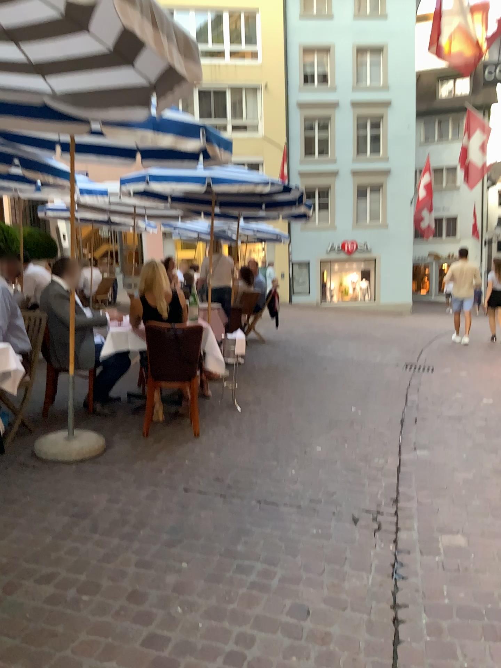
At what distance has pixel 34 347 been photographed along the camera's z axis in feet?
13.7

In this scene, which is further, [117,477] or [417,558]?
[117,477]

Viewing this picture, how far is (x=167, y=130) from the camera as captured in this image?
288cm

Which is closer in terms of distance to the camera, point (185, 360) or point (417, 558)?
point (417, 558)

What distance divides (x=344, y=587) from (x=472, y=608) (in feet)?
1.58

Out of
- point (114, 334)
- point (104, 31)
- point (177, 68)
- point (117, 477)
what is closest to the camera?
point (177, 68)

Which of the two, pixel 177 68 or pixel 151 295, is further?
pixel 151 295

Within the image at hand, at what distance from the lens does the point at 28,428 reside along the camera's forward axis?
159 inches

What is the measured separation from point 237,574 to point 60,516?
0.99 metres

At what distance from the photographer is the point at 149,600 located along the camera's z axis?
213 cm

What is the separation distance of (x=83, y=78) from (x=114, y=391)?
2.71 metres

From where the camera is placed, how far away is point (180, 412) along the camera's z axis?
176 inches

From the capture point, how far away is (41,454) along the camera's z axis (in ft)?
11.3

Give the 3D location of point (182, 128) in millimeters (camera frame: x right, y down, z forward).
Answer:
(-345, -1029, 2885)

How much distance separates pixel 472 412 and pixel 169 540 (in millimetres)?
2863

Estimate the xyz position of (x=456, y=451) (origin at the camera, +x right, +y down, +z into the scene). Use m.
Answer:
(1.37, 0.82, 3.68)

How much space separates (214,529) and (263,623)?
0.69m

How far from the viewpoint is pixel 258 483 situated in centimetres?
321

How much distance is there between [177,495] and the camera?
3.02 metres

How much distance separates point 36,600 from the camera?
6.91 ft

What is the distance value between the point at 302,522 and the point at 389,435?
4.82 feet

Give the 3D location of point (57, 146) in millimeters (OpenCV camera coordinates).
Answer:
(-1426, -1341, 4141)

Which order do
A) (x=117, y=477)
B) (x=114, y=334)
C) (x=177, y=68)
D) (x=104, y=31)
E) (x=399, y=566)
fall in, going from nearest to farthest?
(x=177, y=68) → (x=104, y=31) → (x=399, y=566) → (x=117, y=477) → (x=114, y=334)
